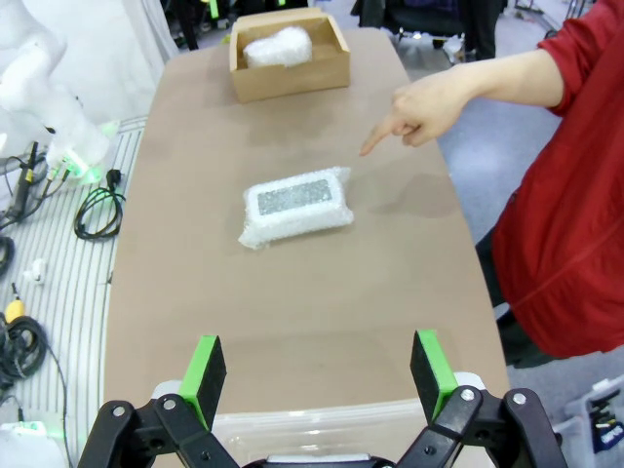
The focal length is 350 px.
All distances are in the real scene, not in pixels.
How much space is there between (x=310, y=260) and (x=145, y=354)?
0.29 meters

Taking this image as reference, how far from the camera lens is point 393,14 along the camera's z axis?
1819mm

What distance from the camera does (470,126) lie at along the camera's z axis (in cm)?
186.8

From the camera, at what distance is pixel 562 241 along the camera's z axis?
431 mm

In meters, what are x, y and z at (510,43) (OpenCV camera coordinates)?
(1.673, -1.676, 2.333)

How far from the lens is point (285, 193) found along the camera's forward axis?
1.726 ft

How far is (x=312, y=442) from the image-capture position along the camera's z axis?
0.41m

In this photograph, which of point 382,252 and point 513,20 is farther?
point 513,20

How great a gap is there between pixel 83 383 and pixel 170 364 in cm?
30.8

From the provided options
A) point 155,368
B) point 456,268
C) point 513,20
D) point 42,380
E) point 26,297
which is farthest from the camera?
point 513,20

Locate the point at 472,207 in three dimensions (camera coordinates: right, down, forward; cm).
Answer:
(78.3, -17.0, 161.4)

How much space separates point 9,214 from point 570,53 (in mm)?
1333

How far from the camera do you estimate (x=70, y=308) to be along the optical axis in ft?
2.16

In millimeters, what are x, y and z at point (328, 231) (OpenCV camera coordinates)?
(24, -16, 552)

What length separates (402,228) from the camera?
54.6cm

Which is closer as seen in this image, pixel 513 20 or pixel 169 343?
pixel 169 343

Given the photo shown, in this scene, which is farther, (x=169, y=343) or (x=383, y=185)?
(x=383, y=185)

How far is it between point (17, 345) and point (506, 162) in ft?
7.23

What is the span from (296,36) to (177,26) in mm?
2402

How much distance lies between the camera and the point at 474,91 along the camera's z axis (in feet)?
1.31

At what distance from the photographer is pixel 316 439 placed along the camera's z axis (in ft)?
1.35

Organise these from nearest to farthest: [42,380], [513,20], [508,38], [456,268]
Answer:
1. [456,268]
2. [42,380]
3. [508,38]
4. [513,20]

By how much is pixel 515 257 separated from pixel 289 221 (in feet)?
1.33
